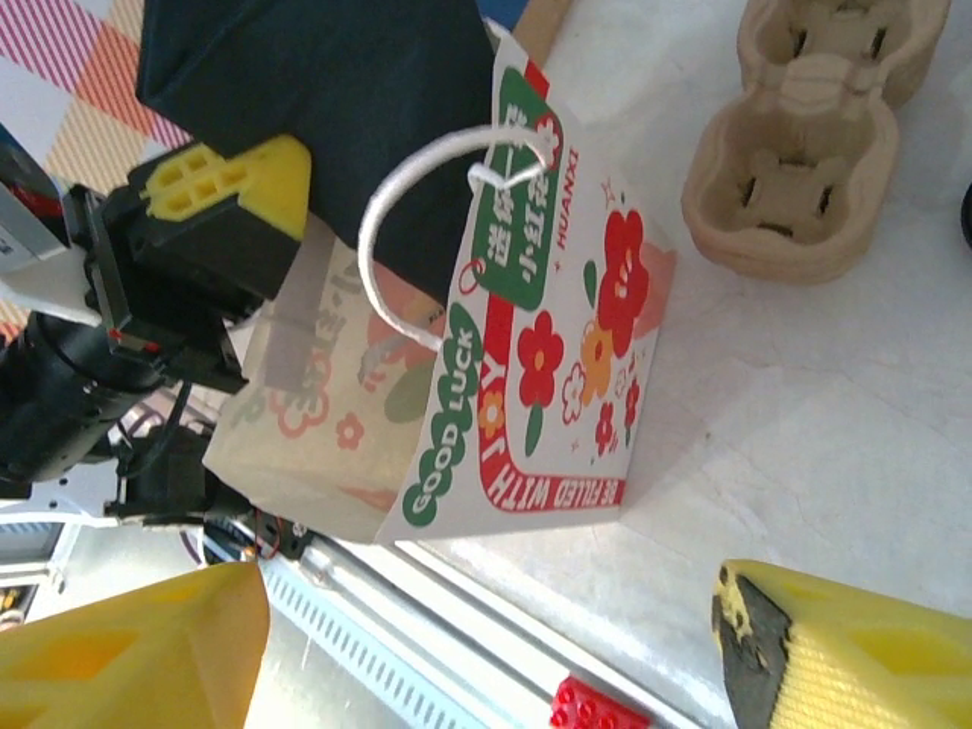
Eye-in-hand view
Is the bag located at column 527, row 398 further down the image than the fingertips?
no
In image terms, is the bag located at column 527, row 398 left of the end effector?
no
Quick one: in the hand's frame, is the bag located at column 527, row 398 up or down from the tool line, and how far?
0.063 metres down
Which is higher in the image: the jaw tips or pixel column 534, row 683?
the jaw tips
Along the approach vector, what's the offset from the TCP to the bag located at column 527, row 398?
0.173 metres
